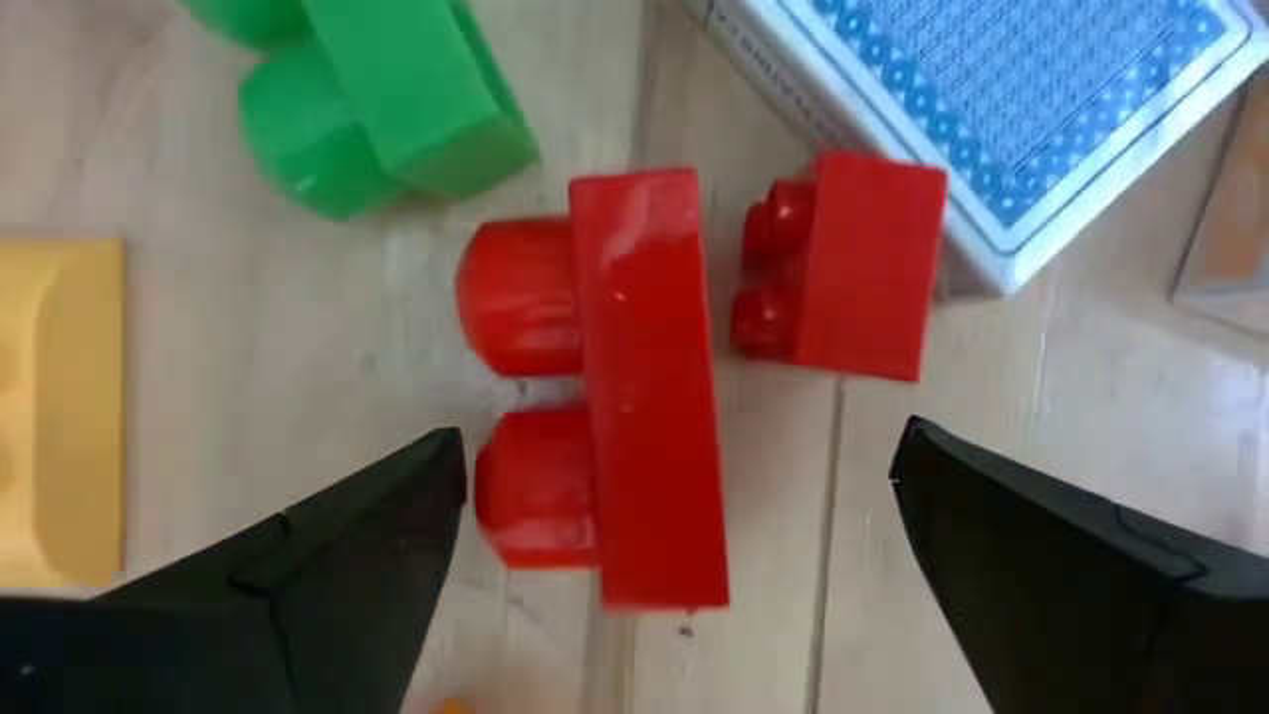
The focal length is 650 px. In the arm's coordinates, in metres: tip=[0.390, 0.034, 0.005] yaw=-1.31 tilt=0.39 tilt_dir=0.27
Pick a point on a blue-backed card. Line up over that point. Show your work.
Blue-backed card: at (1012, 110)
Going straight down, the gripper lands at: (693, 460)
Offset right in the image ≈ 0.052 m
Offset up in the image ≈ 0.058 m
Image right, in the arm's axes = (cos(yaw), sin(yaw)) = (cos(-1.31), sin(-1.31)) = (0.258, -0.966)
Image up, in the arm's axes = (-sin(yaw), cos(yaw)) = (0.966, 0.258)
Move = offset right × image right + offset up × image up = 0.052 × (0.258, -0.966) + 0.058 × (0.966, 0.258) = (0.069, -0.035) m
New position = tip + move = (0.390, 0.034) + (0.069, -0.035) = (0.459, -0.001) m
Length of the move = √(0.069² + (-0.035)²) = 0.077 m
Lined up before the move (within 0.02 m)? 0.077 ≥ 0.02, so no
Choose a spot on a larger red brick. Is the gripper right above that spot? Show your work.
Larger red brick: at (603, 413)
Going straight down, the gripper lands at: (693, 460)
Offset right in the image ≈ -0.014 m
Offset up in the image ≈ 0.009 m
Image right, in the arm's axes = (cos(yaw), sin(yaw)) = (cos(-1.31), sin(-1.31)) = (0.258, -0.966)
Image up, in the arm's axes = (-sin(yaw), cos(yaw)) = (0.966, 0.258)
Move = offset right × image right + offset up × image up = -0.014 × (0.258, -0.966) + 0.009 × (0.966, 0.258) = (0.005, 0.016) m
New position = tip + move = (0.390, 0.034) + (0.005, 0.016) = (0.395, 0.050) m
Length of the move = √(0.005² + 0.016²) = 0.017 m
Lined up (within 0.02 m)? 0.017 < 0.02, so yes
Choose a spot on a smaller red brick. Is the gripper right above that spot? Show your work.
Smaller red brick: at (843, 266)
Going straight down, the gripper lands at: (693, 460)
Offset right in the image ≈ 0.019 m
Offset up in the image ≈ 0.030 m
Image right, in the arm's axes = (cos(yaw), sin(yaw)) = (cos(-1.31), sin(-1.31)) = (0.258, -0.966)
Image up, in the arm's axes = (-sin(yaw), cos(yaw)) = (0.966, 0.258)
Move = offset right × image right + offset up × image up = 0.019 × (0.258, -0.966) + 0.030 × (0.966, 0.258) = (0.034, -0.011) m
New position = tip + move = (0.390, 0.034) + (0.034, -0.011) = (0.424, 0.023) m
Length of the move = √(0.034² + (-0.011)²) = 0.036 m
Lined up (within 0.02 m)? 0.036 ≥ 0.02, so no
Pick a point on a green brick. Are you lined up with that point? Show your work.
Green brick: at (377, 100)
Going straight down, the gripper lands at: (693, 460)
Offset right in the image ≈ -0.046 m
Offset up in the image ≈ 0.053 m
Image right, in the arm's axes = (cos(yaw), sin(yaw)) = (cos(-1.31), sin(-1.31)) = (0.258, -0.966)
Image up, in the arm's axes = (-sin(yaw), cos(yaw)) = (0.966, 0.258)
Move = offset right × image right + offset up × image up = -0.046 × (0.258, -0.966) + 0.053 × (0.966, 0.258) = (0.039, 0.058) m
New position = tip + move = (0.390, 0.034) + (0.039, 0.058) = (0.429, 0.092) m
Length of the move = √(0.039² + 0.058²) = 0.070 m
Lined up (within 0.02 m)? 0.070 ≥ 0.02, so no
